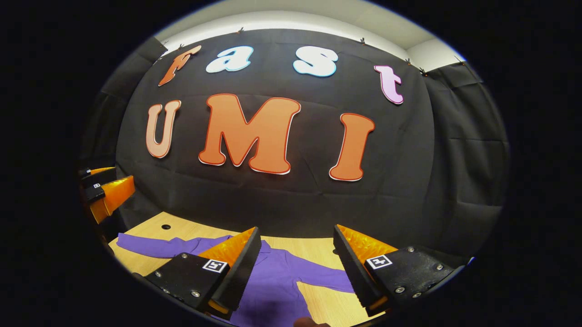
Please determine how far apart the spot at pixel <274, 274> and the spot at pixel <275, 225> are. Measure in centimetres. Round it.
29 centimetres.
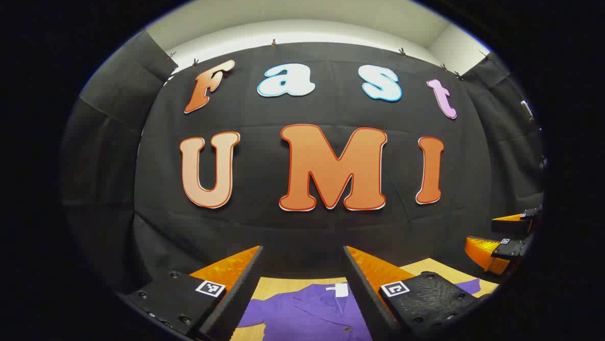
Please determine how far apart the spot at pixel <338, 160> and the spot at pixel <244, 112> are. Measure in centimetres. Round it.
42 centimetres.
